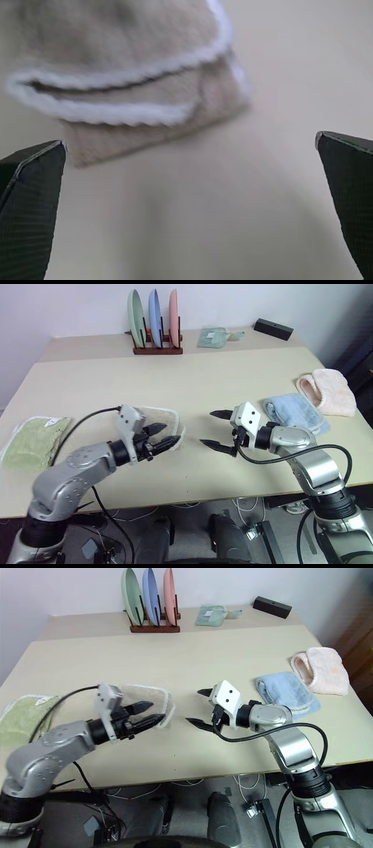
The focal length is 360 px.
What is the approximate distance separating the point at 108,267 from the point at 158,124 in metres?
0.075

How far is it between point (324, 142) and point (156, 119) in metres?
0.096

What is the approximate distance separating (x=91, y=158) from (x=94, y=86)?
3.6cm

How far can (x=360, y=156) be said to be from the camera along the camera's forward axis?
0.280ft

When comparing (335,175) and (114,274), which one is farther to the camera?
(114,274)

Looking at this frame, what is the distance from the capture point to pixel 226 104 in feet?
0.677

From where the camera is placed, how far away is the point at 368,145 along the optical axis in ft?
0.283

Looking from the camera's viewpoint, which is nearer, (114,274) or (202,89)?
(114,274)

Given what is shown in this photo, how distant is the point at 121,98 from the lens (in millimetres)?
182

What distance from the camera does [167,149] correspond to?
7.42 inches

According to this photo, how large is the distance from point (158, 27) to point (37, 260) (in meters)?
0.152

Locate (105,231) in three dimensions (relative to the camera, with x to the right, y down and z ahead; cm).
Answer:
(-3.5, 4.0, 15.6)

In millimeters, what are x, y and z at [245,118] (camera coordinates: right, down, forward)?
(34, -13, 214)

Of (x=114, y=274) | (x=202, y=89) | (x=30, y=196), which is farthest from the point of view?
(x=202, y=89)

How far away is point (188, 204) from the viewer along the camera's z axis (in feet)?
0.565

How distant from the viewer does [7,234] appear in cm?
6.3

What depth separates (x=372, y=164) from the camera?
0.080m

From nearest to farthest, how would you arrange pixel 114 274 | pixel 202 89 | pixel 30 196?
pixel 30 196 → pixel 114 274 → pixel 202 89

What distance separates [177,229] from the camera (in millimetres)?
164

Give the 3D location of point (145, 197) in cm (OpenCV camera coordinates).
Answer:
(-1.9, 2.7, 17.0)

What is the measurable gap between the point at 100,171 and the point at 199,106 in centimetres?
6.2

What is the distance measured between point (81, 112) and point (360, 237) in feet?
0.431

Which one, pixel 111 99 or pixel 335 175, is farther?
pixel 111 99
